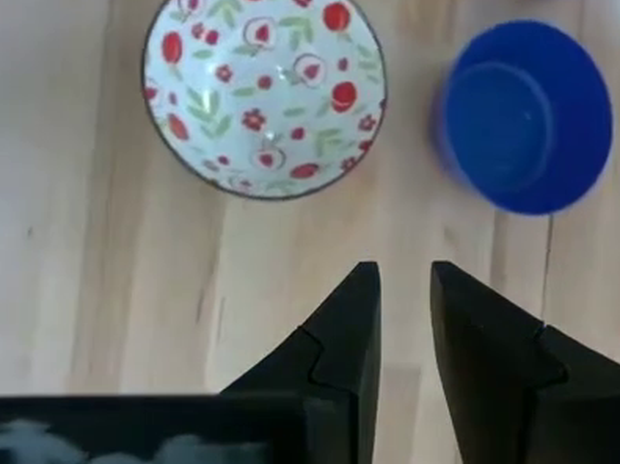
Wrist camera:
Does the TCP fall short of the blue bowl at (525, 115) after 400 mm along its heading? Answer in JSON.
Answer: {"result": false}
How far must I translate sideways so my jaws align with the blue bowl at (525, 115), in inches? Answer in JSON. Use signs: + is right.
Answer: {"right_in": 3.9}
